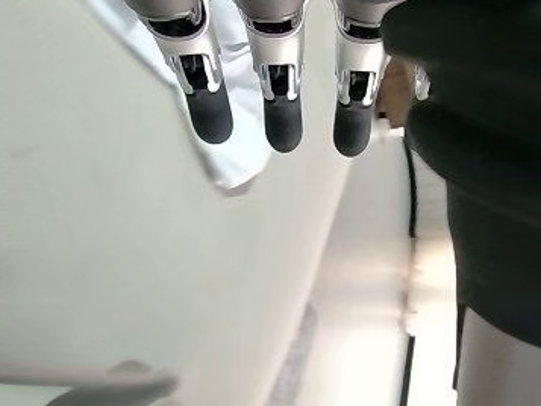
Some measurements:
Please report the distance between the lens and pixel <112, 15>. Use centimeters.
Approx. 26.2 centimeters

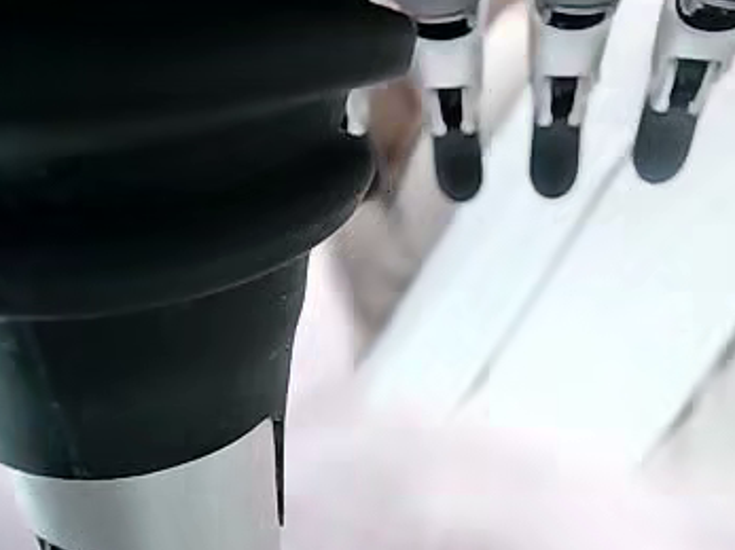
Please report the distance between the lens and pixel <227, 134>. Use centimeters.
Approx. 6.7 centimeters

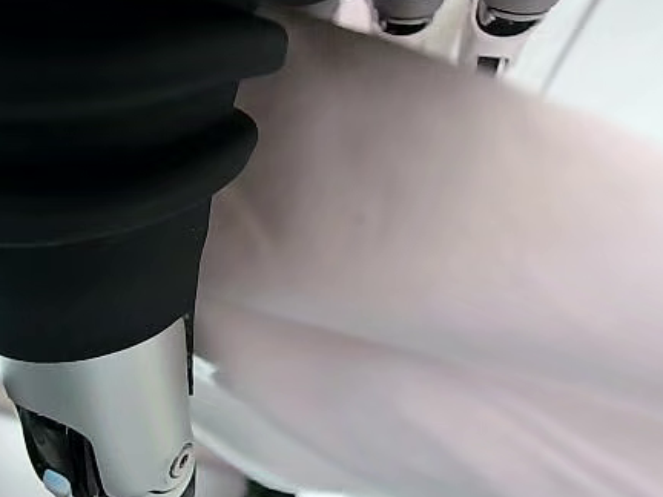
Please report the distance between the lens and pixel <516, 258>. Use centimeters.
Approx. 9.1 centimeters

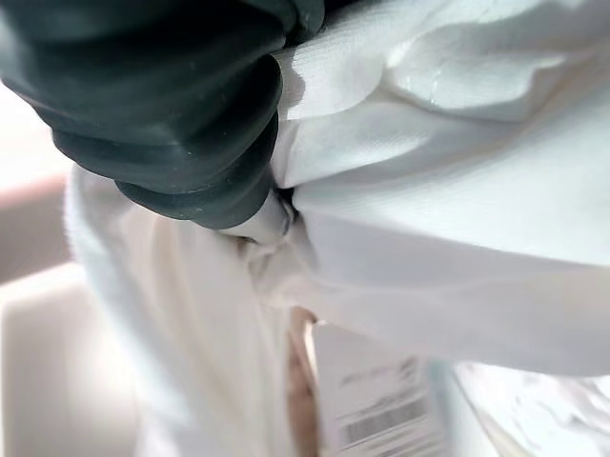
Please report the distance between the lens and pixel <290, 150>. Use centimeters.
Approx. 8.0 centimeters

